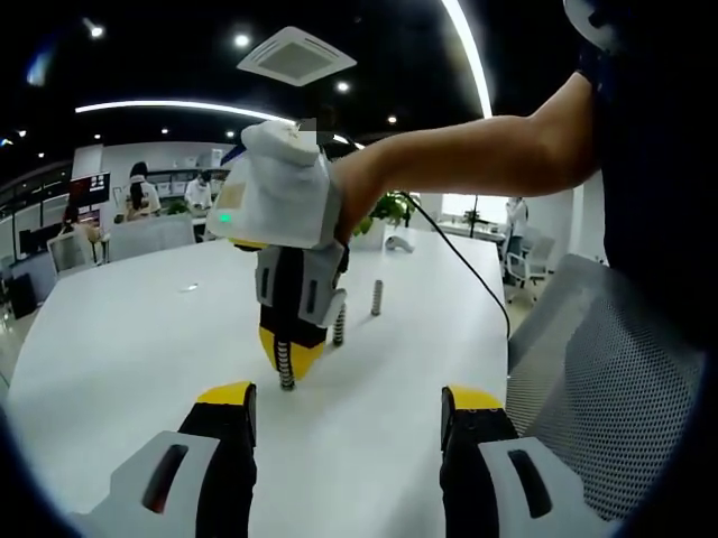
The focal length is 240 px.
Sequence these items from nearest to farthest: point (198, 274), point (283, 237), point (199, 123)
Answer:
point (283, 237) < point (198, 274) < point (199, 123)

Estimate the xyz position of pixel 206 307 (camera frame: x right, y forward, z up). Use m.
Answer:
(-0.258, 0.355, -0.053)

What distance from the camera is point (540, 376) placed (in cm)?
21.1

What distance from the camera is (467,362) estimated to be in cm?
26.0

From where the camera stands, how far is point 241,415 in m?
0.074

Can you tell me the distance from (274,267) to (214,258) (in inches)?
25.29

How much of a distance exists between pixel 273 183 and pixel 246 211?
22 millimetres

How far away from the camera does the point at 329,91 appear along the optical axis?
2993 mm

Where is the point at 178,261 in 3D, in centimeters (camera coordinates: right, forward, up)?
(-58.8, 63.4, 5.2)

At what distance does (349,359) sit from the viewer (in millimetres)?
267

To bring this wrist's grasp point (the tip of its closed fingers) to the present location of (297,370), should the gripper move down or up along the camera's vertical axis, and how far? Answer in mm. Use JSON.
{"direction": "down", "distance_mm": 24}

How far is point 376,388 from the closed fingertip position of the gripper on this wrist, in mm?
120

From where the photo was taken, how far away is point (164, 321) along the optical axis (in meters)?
0.289

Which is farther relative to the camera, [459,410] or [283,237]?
[283,237]

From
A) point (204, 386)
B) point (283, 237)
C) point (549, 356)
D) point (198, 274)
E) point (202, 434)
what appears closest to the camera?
point (202, 434)

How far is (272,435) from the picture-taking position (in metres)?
0.153

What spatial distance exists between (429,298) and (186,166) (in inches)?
206.49

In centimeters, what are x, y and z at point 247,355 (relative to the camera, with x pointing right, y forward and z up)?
(-12.8, 25.1, -9.4)

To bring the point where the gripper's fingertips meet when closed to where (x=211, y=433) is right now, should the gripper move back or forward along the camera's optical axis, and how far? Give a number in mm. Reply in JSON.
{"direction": "back", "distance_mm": 59}

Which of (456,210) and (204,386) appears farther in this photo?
(456,210)

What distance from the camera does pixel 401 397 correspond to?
20.8 centimetres

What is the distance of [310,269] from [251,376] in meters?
0.141

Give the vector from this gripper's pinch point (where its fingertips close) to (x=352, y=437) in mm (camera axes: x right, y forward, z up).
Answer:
(-5, 45, -71)

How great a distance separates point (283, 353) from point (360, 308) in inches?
8.49

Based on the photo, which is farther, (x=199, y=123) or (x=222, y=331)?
(x=199, y=123)

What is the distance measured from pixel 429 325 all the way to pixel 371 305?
0.325 ft

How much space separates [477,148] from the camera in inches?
6.60
